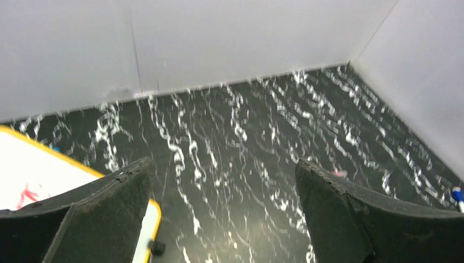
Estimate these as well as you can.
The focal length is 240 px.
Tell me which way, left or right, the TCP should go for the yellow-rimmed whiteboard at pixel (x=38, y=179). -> Going by the photo, left.
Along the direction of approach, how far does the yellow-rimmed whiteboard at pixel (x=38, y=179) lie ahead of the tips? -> Around 2.2 in to go.
